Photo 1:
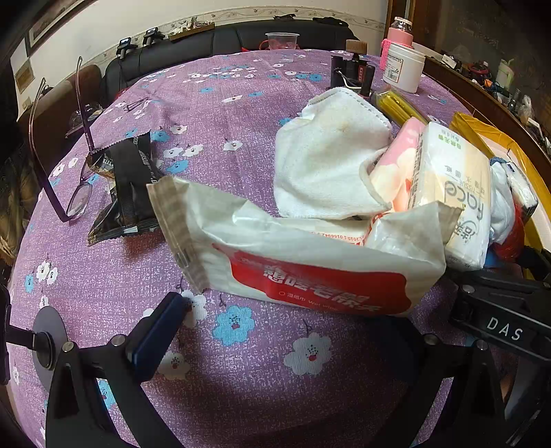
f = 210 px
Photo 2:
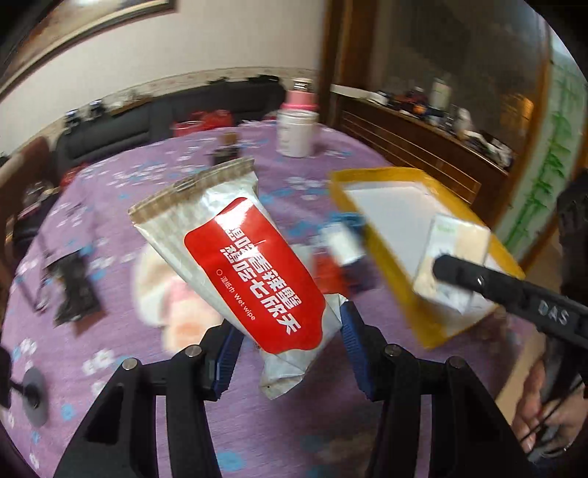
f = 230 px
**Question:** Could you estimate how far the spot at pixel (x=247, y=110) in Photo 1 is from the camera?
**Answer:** approximately 22.7 centimeters

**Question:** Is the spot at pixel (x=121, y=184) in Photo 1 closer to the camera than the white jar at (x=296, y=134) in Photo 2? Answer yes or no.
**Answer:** yes

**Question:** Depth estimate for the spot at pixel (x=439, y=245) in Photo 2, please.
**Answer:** approximately 14.1 centimeters

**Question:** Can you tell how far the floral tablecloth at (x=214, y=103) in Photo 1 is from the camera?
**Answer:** approximately 24.5 centimeters

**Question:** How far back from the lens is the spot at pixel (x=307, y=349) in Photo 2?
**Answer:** approximately 9.4 centimeters

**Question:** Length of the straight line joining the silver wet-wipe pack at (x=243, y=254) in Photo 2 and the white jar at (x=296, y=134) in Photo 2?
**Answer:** approximately 45.2 centimeters

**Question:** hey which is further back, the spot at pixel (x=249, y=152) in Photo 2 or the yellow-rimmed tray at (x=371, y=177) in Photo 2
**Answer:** the spot at pixel (x=249, y=152) in Photo 2

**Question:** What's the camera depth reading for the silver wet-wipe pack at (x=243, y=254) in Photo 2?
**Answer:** approximately 9.9 centimeters

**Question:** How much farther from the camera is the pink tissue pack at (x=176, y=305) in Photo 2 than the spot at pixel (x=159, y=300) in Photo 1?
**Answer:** 6.5 centimeters

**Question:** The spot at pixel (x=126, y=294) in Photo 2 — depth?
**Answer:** approximately 22.0 centimeters

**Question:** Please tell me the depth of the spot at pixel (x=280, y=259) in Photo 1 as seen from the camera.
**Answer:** approximately 7.1 centimeters

